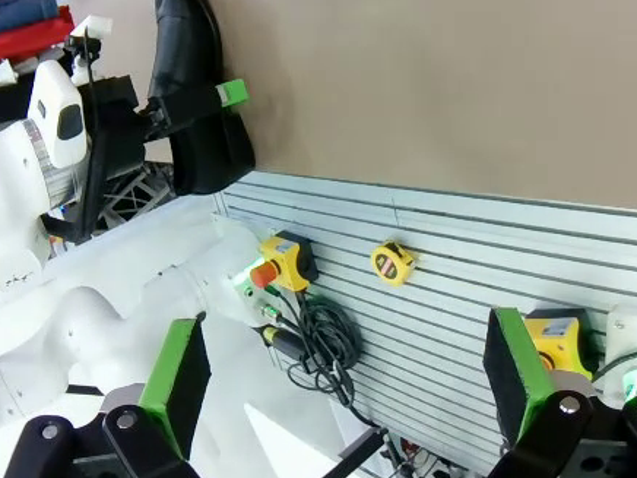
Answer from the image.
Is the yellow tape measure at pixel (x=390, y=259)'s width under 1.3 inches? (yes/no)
no

